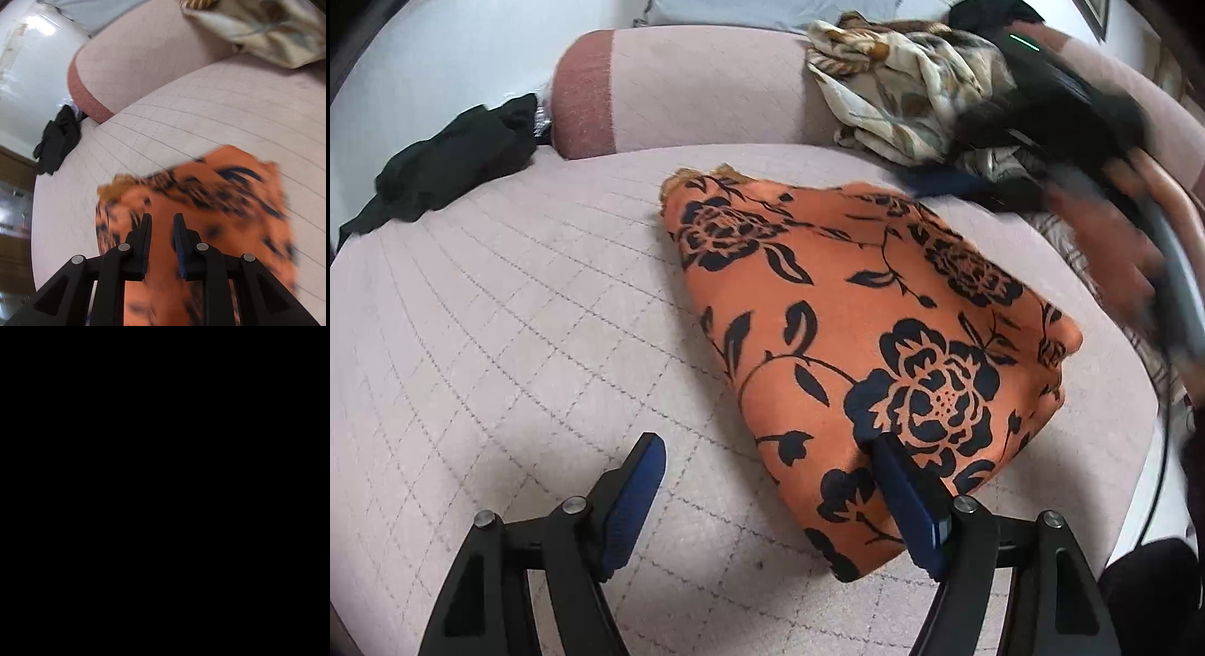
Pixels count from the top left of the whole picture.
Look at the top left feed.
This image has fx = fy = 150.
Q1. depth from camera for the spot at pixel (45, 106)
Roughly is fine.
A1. About 632 millimeters.

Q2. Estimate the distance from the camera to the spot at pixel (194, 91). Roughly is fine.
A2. About 270 millimeters.

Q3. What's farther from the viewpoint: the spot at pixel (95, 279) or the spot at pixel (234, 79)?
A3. The spot at pixel (234, 79), it's more distant.

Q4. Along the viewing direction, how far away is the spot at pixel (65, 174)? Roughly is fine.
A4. 405 millimeters or so.

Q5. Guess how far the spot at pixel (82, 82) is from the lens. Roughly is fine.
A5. 338 millimeters, roughly.

